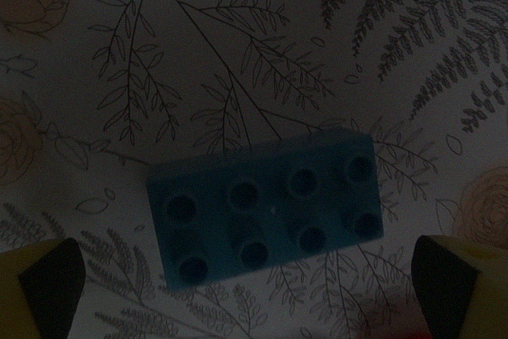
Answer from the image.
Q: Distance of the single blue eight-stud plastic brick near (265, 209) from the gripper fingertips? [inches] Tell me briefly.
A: Distance is 0.5 in.
